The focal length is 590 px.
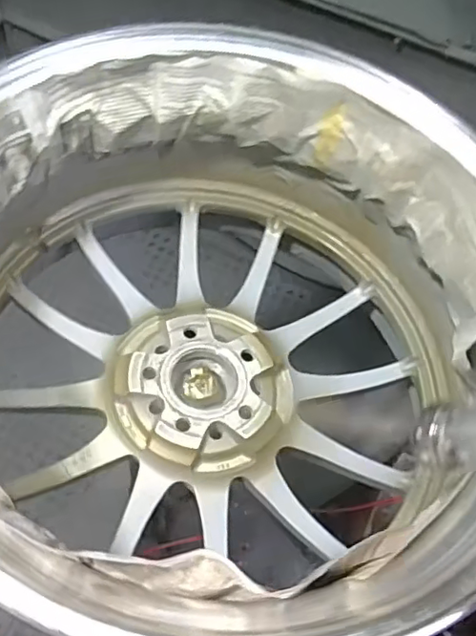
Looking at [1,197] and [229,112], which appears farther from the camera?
[229,112]

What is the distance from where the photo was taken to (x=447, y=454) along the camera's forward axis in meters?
0.258

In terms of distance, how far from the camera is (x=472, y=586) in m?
0.310

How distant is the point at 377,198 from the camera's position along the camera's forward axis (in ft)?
1.833

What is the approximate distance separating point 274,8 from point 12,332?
0.859 meters

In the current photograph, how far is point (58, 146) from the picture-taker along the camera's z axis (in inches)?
19.71

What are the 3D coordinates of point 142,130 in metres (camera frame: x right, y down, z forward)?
(-0.089, -0.163, 0.551)

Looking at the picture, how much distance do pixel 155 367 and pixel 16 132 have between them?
222mm

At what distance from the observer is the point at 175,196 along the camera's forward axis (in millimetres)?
648

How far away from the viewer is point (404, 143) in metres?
0.507

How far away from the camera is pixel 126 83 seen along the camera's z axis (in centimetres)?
51.9

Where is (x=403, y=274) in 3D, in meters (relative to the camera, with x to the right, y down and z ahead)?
(0.161, -0.037, 0.610)

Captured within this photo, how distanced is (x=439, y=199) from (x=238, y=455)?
0.270 m

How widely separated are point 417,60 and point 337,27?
0.171m

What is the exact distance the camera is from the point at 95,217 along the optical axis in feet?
2.022

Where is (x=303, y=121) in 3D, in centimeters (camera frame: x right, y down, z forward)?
(5.3, -16.3, 54.5)

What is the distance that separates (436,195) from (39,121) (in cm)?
32.4

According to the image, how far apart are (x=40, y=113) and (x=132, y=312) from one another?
0.201 m

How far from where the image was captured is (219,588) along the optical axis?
1.076 feet
